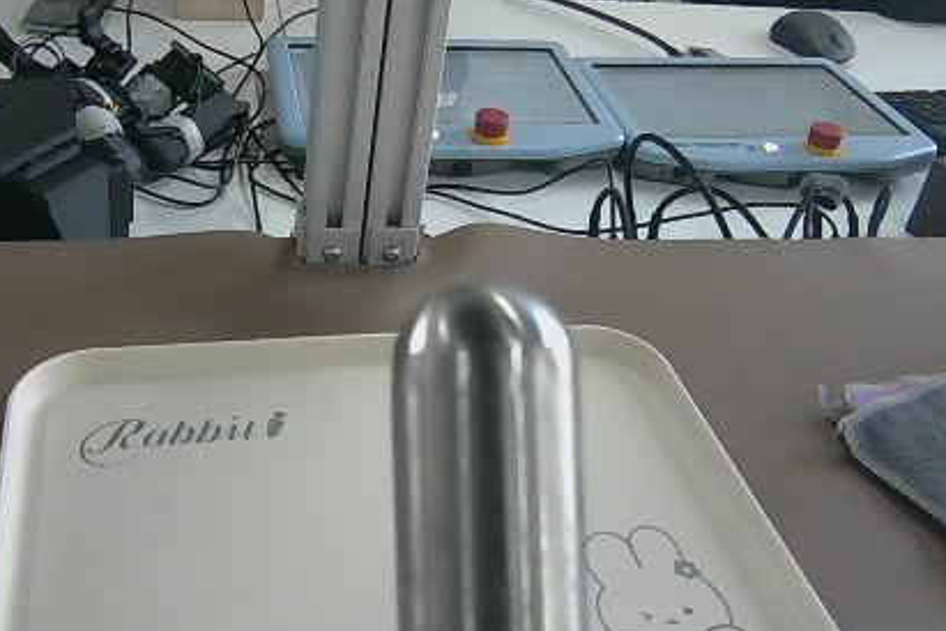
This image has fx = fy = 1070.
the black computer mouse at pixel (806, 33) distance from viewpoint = 122.8 cm.
